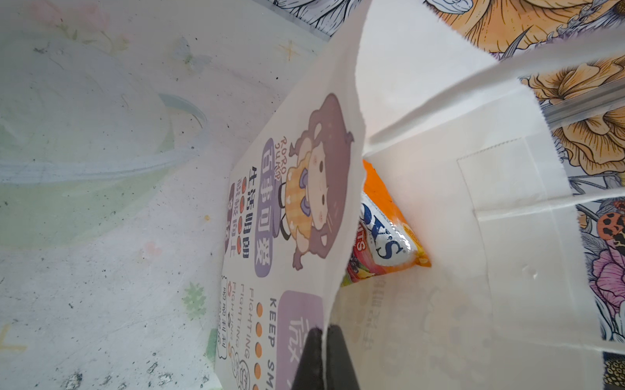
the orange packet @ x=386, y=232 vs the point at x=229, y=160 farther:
The point at x=229, y=160.
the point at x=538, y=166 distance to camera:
15.9 centimetres.
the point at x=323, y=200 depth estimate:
11.1 centimetres.
